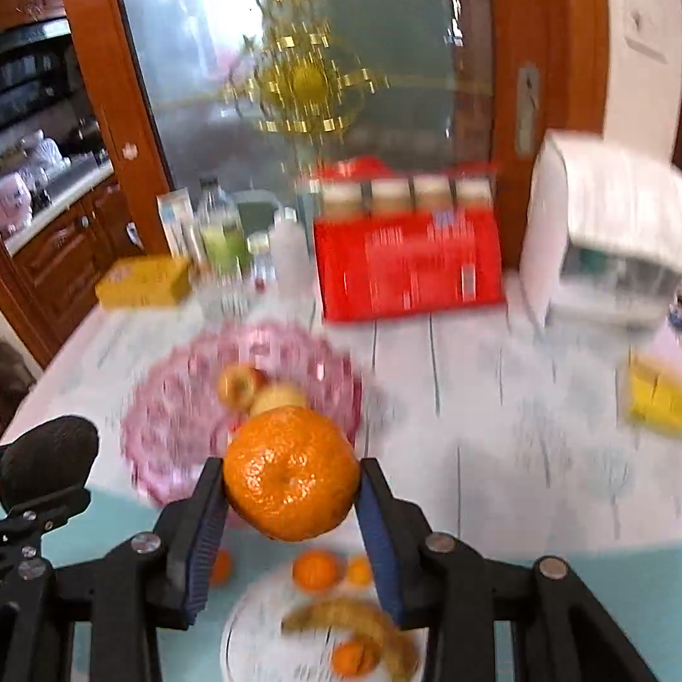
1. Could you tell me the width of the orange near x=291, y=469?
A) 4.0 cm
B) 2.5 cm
A) 4.0 cm
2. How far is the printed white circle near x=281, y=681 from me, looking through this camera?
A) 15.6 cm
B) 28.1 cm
B) 28.1 cm
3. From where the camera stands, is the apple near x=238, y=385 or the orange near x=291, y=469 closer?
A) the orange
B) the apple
A) the orange
